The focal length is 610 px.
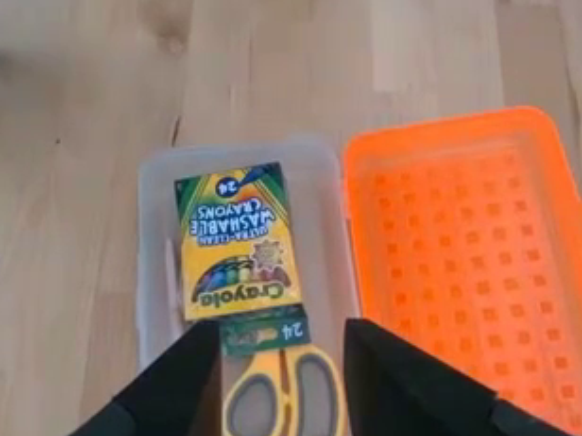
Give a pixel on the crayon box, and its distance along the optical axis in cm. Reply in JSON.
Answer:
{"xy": [237, 242], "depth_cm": 37.6}

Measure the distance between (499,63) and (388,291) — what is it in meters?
0.201

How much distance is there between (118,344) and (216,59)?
0.749 ft

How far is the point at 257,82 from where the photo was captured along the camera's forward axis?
466 millimetres

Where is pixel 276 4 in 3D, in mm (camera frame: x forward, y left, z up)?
(494, 13, 169)

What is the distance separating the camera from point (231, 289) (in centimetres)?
36.5

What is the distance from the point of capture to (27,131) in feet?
1.461

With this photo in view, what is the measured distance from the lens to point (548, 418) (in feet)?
1.213

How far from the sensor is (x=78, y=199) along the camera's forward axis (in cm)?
42.6

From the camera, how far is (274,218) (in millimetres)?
382

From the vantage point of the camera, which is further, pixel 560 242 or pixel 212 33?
pixel 212 33

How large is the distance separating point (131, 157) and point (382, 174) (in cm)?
17.9

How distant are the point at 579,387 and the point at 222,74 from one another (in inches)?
12.53

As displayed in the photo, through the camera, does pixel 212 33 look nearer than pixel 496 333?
No

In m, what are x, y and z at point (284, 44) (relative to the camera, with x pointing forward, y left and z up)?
(0.480, 0.007, 0.134)

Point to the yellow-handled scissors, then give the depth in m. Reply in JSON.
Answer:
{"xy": [284, 397], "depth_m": 0.370}

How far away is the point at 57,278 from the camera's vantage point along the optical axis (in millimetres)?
403

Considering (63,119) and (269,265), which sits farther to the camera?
(63,119)

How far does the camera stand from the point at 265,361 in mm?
376
